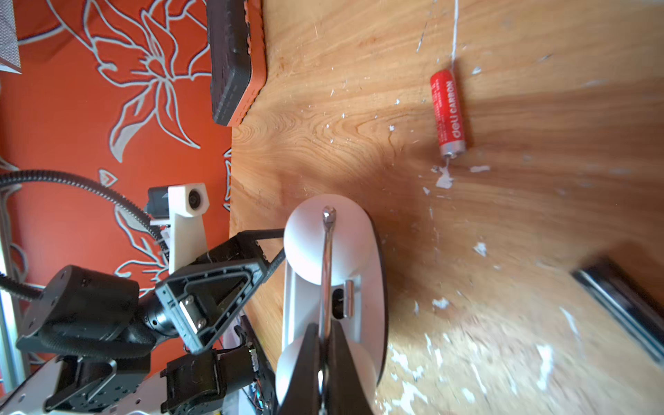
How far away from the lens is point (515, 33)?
0.119 meters

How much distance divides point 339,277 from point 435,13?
169 mm

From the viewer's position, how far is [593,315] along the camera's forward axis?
99 millimetres

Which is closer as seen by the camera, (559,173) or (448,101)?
(559,173)

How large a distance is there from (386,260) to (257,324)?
383mm

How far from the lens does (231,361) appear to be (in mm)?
424

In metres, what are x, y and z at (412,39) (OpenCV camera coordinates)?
(0.063, -0.109, 0.167)

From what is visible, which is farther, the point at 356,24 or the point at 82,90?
the point at 82,90

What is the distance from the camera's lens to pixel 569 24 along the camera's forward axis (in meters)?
0.103

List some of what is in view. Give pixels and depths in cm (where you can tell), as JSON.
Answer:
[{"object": "thin metal handle", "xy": [327, 268]}, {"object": "red battery", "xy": [448, 111], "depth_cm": 13.6}]

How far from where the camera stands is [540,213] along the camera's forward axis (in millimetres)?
113

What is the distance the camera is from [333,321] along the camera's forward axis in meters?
0.096

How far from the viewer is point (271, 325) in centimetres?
40.3

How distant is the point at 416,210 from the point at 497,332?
3.12 inches

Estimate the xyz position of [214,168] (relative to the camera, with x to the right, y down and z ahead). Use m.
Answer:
(-0.305, -0.087, 0.642)

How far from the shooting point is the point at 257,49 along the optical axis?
0.377 meters

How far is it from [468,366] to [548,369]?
0.040m

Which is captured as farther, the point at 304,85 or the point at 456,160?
the point at 304,85
